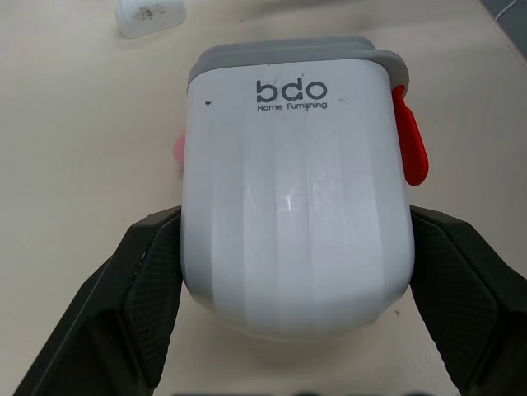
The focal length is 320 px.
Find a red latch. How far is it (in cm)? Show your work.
Pixel: (410, 142)
Endpoints: (402, 86), (419, 184)
Size in the image = √((419 - 402)² + (184 - 86)²) = 99 px
Real size ≈ 3.3 cm
Depth = focal length × real size / size in the image = 320 × 3.3 / 99 = 10.7 cm
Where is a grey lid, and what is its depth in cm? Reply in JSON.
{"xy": [354, 47], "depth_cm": 9.2}
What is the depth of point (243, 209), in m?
0.078
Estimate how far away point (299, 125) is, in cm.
8.4
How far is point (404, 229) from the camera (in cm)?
8.0
